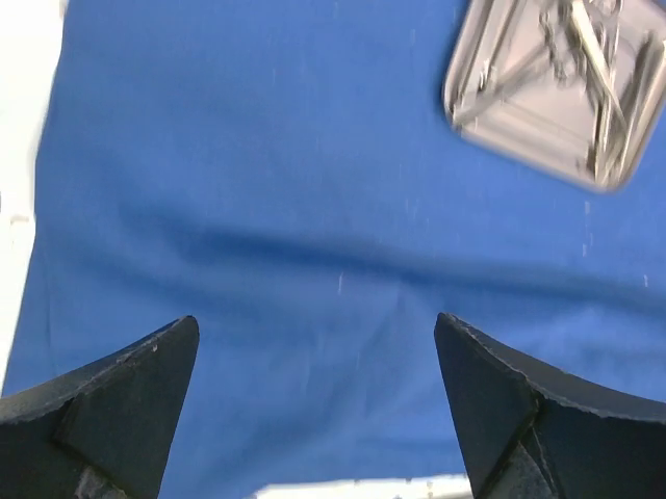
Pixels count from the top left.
[request] Where along the depth axis is the point at <125, 435>, counting from the camera?
(A) 45 cm
(B) 9 cm
(C) 21 cm
[reply] B
[request] camera to the point at <264, 218> distance pls
(A) 14 cm
(B) 7 cm
(C) 3 cm
(D) 30 cm
[reply] D
[request] Determine the distance from the point at <264, 218> to the point at <463, 287>.
(A) 75 cm
(B) 39 cm
(C) 20 cm
[reply] C
